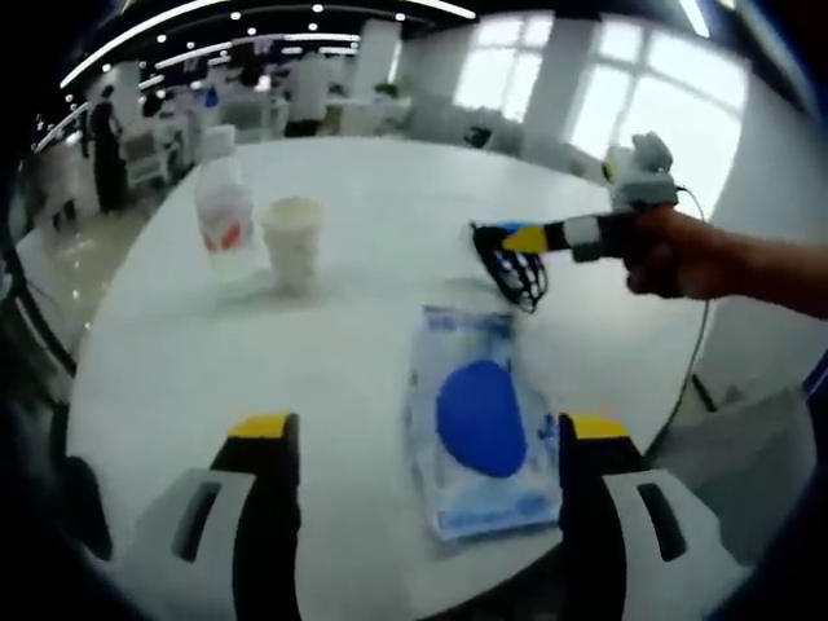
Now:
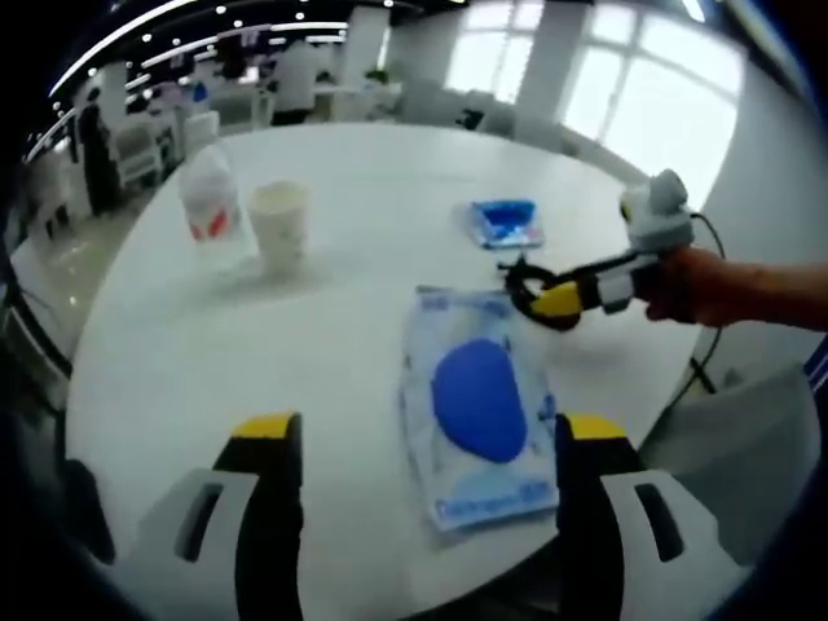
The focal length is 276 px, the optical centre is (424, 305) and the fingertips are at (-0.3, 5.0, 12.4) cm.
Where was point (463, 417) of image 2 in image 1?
[465, 433]
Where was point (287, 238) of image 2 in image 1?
[300, 254]
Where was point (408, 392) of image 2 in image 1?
[413, 408]
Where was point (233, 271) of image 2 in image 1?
[245, 282]
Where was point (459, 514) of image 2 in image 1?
[460, 525]
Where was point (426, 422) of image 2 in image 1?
[430, 437]
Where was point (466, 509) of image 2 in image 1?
[467, 521]
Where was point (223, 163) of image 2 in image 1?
[238, 177]
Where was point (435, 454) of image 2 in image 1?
[438, 468]
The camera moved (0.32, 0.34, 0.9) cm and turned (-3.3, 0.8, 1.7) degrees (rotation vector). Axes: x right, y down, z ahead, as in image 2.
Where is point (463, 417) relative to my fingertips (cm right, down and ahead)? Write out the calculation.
In image 1: (465, 433)
Lens distortion: small
Without the rotation = (465, 433) rotated by (3.3, -0.8, -1.7) degrees = (464, 413)
Disparity in y = 413 - 417 = -4 px, too small to triangulate
Depth by eye ≈ 19.3 cm
Right of the camera ≈ 2.9 cm
Down from the camera ≈ 8.4 cm
Offset = (right, down, depth) - fingertips = (2.9, 8.4, 19.3) - (-0.3, 5.0, 12.4) = (3.2, 3.4, 6.9) cm
Between the fingers? no
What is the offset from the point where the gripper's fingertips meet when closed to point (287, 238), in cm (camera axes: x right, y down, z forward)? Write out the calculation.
In image 1: (300, 254)
Lens distortion: too large to triangulate
Depth by eye ≈ 23.3 cm
Right of the camera ≈ -12.9 cm
Down from the camera ≈ -6.3 cm
Offset = (right, down, depth) - fingertips = (-12.9, -6.3, 23.3) - (-0.3, 5.0, 12.4) = (-12.6, -11.3, 10.9) cm
Between the fingers? no
